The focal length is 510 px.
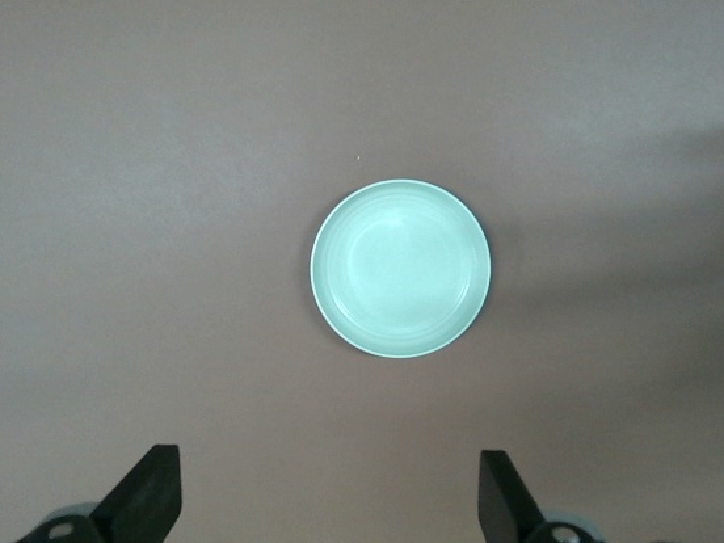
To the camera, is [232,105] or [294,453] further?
[294,453]

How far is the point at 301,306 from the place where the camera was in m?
0.551

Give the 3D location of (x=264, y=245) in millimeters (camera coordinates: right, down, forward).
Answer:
(-104, -27, 543)

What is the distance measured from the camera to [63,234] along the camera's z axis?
0.541 meters

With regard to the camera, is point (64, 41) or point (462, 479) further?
point (462, 479)

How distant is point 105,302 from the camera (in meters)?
0.551

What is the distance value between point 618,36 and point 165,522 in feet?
1.867

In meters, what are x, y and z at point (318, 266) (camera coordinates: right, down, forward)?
(-0.046, -0.004, 0.532)

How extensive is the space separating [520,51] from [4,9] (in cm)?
51.5

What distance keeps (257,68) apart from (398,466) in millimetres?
452

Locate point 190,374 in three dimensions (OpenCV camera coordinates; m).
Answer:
(-0.190, 0.114, 0.559)

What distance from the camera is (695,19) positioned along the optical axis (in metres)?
0.504

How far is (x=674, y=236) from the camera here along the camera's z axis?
531 millimetres

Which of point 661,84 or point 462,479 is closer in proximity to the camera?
point 661,84

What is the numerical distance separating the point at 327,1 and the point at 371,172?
17.1cm

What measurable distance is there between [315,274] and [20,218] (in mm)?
321

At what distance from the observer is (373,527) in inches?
22.75

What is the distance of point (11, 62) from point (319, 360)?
1.439 ft

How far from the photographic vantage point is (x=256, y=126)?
1.722 feet

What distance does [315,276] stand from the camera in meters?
0.530

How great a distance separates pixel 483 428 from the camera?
22.11 inches
